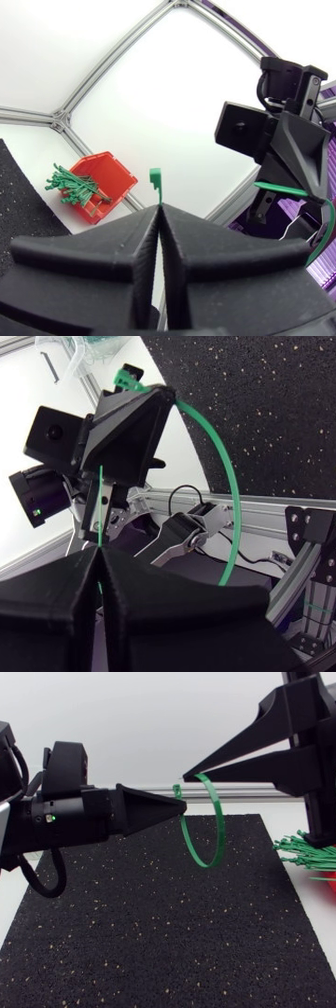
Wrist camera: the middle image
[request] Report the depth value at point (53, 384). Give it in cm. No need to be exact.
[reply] ~70 cm
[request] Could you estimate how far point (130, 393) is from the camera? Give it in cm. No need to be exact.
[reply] ~13 cm
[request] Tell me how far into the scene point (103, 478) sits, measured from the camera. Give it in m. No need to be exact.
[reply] ~0.17 m
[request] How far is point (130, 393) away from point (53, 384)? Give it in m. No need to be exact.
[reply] ~0.76 m
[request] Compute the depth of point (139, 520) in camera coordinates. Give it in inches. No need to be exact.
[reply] ~42 in
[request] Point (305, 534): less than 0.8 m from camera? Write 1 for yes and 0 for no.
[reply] 1
